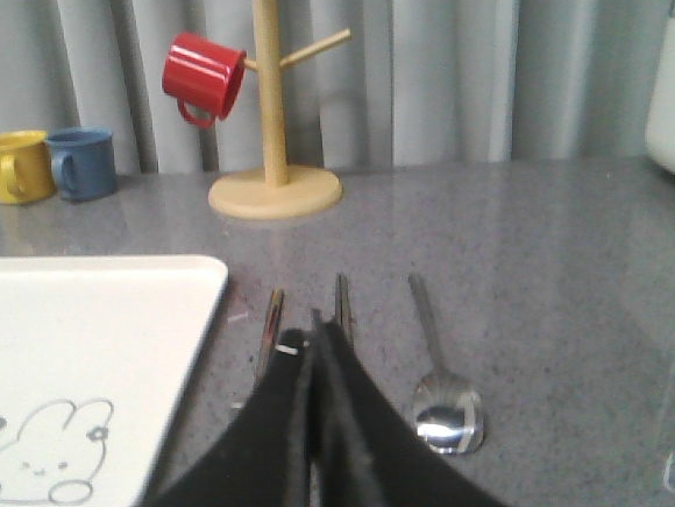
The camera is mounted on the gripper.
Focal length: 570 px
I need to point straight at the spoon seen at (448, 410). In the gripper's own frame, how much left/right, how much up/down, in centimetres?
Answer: 7.3 centimetres right, 13.5 centimetres down
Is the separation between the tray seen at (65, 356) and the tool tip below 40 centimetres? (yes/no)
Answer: yes
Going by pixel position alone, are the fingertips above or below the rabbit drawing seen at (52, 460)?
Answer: above
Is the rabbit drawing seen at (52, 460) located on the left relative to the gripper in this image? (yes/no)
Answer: yes
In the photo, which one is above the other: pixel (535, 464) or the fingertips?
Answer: the fingertips
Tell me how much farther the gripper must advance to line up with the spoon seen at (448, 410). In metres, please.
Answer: 0.154 metres
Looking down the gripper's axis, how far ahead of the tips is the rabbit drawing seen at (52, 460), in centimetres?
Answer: 12.9 centimetres
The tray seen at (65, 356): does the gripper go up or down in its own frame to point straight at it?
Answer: down
